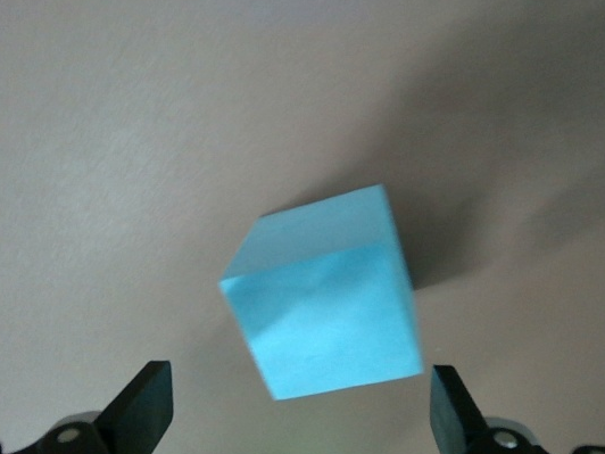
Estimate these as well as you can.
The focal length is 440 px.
* **more distant: pixel column 36, row 241 or pixel column 304, row 142:** Pixel column 36, row 241
* **more distant: pixel column 138, row 292 or pixel column 378, row 208:** Pixel column 138, row 292
* **more distant: pixel column 381, row 159 or pixel column 473, row 346:** Pixel column 473, row 346
* **range to pixel column 46, row 162:** 22 cm
